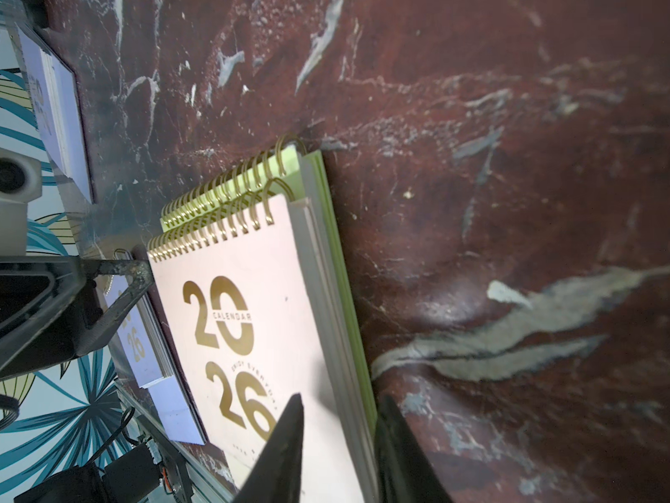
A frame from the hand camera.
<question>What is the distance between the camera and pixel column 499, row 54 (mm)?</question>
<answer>68 mm</answer>
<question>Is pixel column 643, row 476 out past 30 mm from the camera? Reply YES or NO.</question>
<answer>YES</answer>
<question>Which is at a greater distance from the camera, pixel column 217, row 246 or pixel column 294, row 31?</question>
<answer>pixel column 217, row 246</answer>
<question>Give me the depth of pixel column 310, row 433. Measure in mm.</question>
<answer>115 mm</answer>
